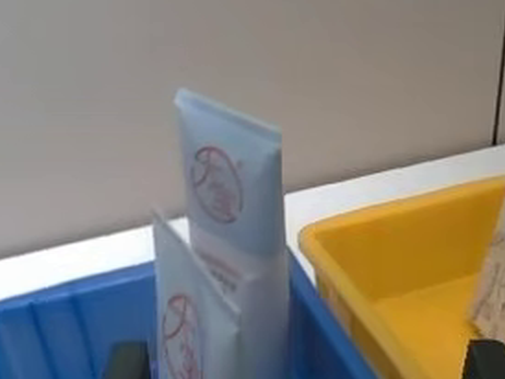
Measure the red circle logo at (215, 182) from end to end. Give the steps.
True size ≈ 3.4 cm
Endpoints: (204, 148), (228, 221)
Size in pixels = √((228 − 204)² + (221 − 148)²) = 77 px
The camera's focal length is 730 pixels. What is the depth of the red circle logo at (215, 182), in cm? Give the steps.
Depth = focal length × true size / size in pixels = 730 × 3.4 / 77 = 32.2 cm
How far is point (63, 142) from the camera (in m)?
0.506
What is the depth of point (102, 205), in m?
0.549
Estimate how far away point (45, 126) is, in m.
0.493
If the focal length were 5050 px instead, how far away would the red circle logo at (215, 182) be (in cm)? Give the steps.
Depth = focal length × true size / size in pixels = 5050 × 3.4 / 77 = 223.0 cm
